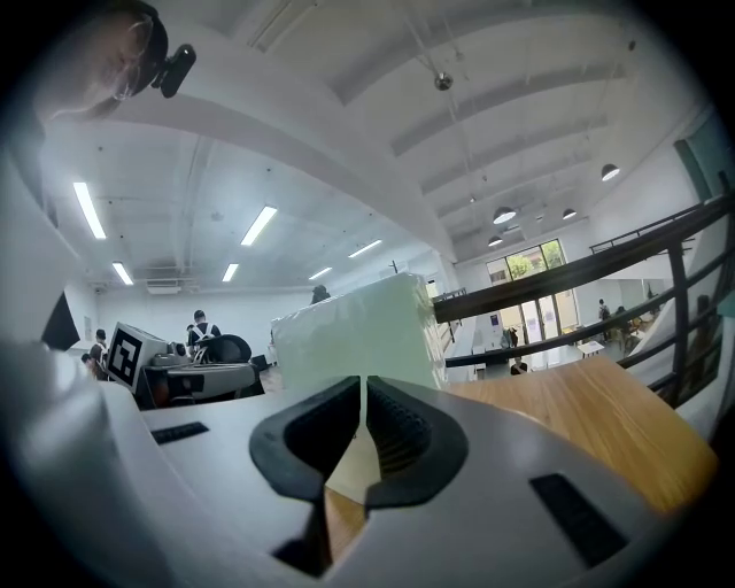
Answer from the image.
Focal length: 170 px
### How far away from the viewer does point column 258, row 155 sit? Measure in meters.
approx. 2.06 m

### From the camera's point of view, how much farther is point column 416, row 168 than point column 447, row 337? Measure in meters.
approx. 0.59 m

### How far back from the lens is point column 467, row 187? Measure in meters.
approx. 4.01 m

